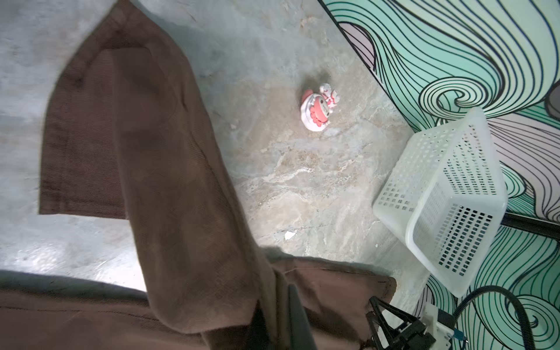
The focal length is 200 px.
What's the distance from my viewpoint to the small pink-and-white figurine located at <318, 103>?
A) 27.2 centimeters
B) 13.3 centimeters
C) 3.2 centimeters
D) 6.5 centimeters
A
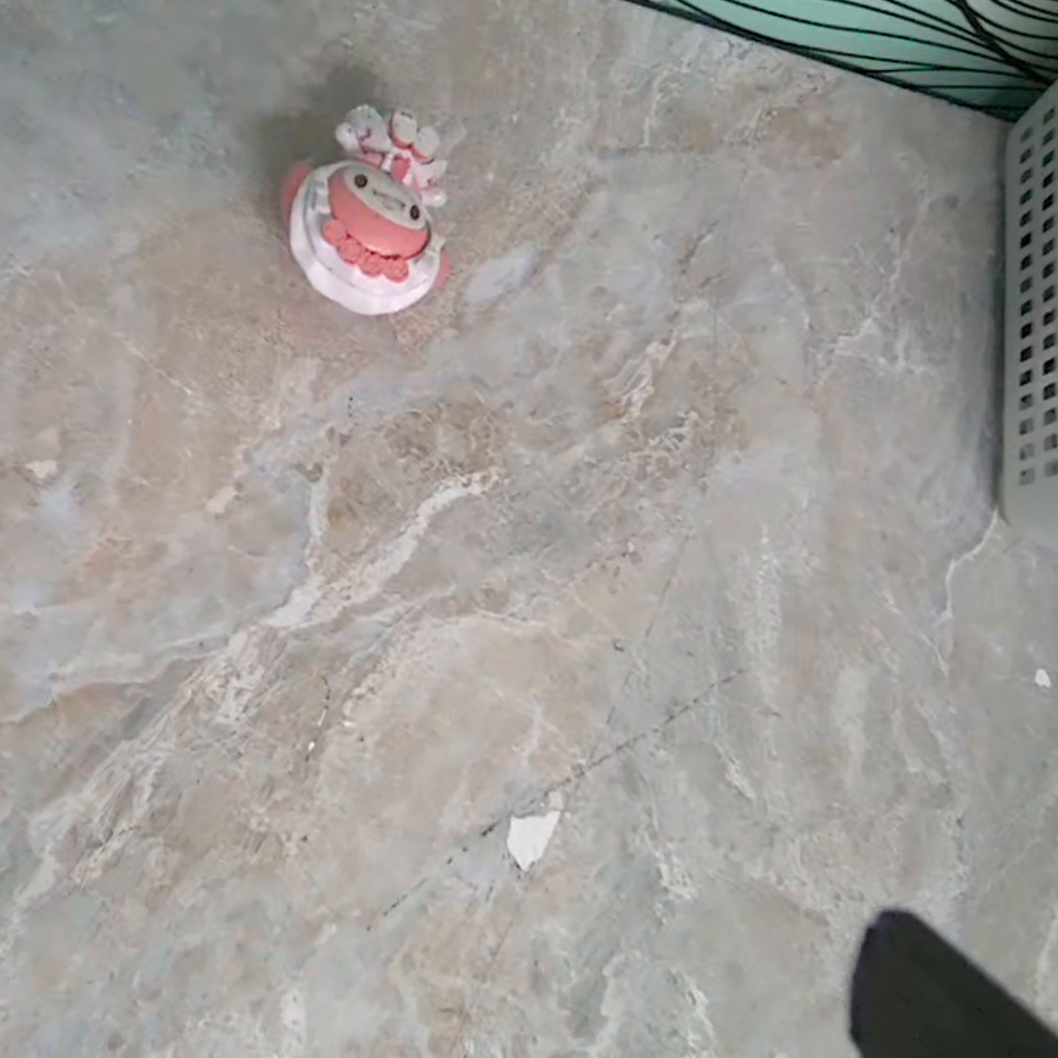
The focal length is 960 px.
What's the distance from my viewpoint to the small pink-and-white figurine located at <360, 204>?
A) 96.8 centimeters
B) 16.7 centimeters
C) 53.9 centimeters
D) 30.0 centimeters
D
